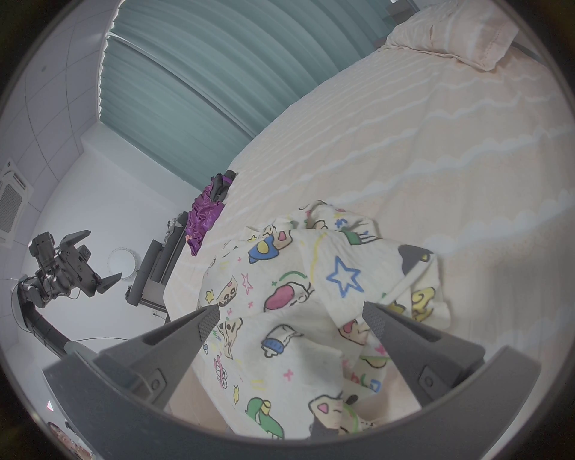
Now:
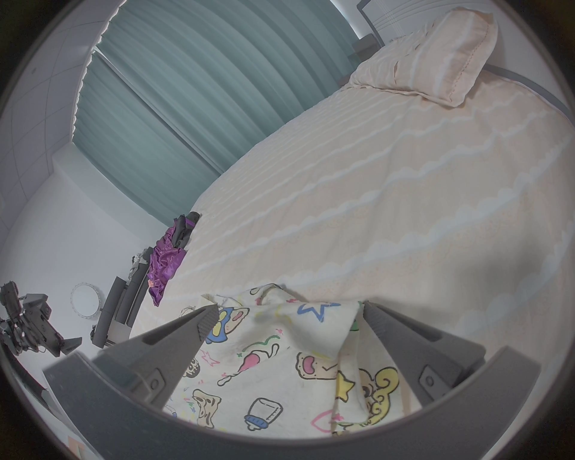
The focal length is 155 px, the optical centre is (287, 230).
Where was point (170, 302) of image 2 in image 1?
[209, 248]
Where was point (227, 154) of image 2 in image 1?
[260, 119]
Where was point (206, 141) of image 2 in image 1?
[239, 106]
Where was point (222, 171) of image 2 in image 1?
[256, 134]
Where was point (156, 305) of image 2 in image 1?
[194, 254]
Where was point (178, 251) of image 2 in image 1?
[217, 204]
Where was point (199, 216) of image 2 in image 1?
[235, 174]
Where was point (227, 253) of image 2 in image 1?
[269, 194]
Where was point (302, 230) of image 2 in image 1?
[346, 162]
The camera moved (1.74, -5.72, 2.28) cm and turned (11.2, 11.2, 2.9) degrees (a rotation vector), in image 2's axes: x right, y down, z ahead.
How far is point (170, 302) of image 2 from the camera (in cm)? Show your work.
In image 1: (209, 248)
Lens distortion: too large to triangulate
Depth by eye: about 36.6 cm
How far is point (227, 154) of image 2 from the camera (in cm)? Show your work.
In image 1: (260, 119)
Lens distortion: too large to triangulate
Depth by eye: about 138.5 cm
